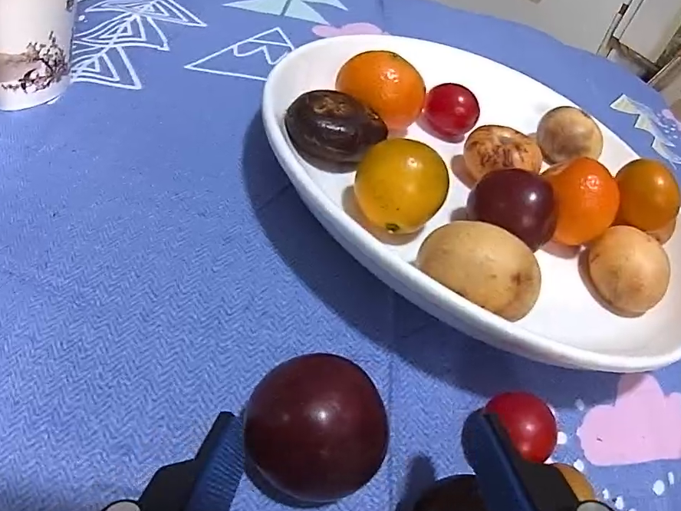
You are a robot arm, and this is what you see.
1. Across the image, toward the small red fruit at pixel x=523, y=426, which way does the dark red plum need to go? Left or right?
Right
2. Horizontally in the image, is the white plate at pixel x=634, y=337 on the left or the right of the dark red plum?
Right
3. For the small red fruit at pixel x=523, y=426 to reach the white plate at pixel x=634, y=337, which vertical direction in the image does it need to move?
Up
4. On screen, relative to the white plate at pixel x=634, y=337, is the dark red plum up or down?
Down
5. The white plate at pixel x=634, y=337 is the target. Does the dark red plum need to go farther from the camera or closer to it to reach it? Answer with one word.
Farther
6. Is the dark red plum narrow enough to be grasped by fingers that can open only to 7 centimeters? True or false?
True
